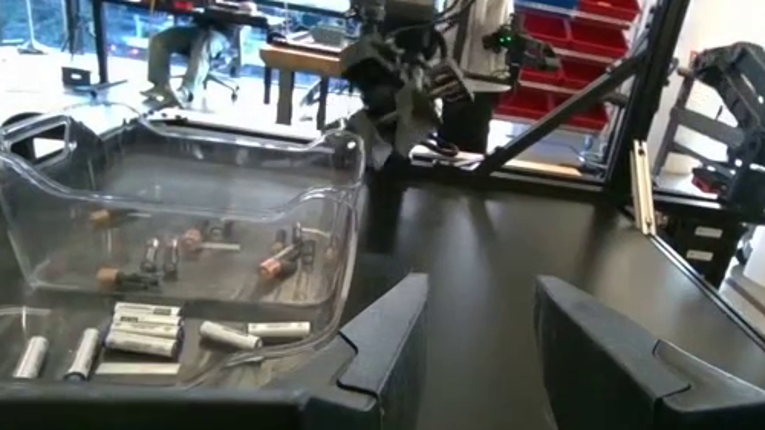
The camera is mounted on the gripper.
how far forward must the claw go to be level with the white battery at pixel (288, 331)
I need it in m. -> 0.170 m.
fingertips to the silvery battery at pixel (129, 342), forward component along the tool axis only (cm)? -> 14.1 cm.
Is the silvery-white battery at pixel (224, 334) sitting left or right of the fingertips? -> Left.
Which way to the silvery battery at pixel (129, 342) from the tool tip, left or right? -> Left.
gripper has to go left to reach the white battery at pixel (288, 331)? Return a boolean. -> True
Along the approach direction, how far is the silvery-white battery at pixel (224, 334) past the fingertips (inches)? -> 6.2 in.
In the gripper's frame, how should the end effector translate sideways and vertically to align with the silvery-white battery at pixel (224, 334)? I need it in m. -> Left: 0.139 m, down: 0.113 m.
